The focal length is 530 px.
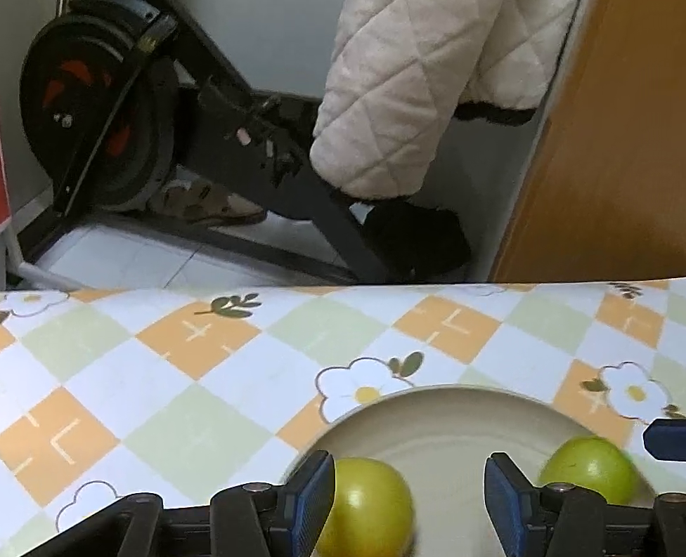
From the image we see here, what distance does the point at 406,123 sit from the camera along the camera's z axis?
2.045 feet

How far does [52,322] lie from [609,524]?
320 millimetres

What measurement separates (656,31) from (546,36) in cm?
21.5

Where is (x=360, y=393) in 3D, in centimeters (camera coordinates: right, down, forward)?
(0.9, 6.3, 28.4)

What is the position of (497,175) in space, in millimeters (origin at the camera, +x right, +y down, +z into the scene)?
(342, -238, 1131)

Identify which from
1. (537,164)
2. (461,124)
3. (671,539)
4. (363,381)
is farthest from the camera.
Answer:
(461,124)

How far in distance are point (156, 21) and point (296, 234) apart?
58.7 centimetres

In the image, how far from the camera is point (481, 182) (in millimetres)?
1158

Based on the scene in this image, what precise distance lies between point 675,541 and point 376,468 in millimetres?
140

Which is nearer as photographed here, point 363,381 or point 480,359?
point 363,381

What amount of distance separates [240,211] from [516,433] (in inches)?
42.69

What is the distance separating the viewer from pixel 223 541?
0.265ft

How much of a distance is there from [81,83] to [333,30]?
1.779 feet

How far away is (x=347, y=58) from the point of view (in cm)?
62.3

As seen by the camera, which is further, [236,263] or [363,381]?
[236,263]

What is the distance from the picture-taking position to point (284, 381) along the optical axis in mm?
286

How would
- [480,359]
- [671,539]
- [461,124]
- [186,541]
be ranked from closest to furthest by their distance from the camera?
1. [671,539]
2. [186,541]
3. [480,359]
4. [461,124]

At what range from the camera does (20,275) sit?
96.0cm

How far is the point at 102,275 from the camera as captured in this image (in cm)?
107.5

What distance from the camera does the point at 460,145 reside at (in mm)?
1129

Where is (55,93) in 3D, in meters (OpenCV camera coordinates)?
(-0.632, -0.415, 0.975)

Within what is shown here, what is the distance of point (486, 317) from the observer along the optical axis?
35.1cm

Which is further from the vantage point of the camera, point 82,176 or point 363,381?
point 82,176
